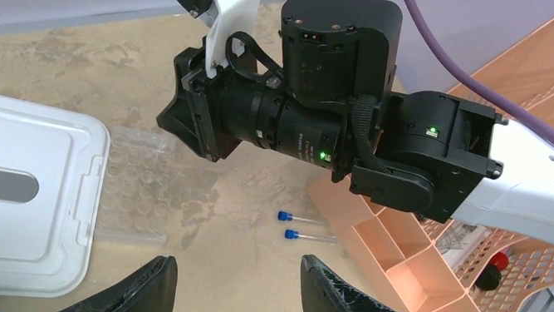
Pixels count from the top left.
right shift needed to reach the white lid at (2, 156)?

no

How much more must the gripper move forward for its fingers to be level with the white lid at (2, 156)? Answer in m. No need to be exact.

That'd be 0.21 m.

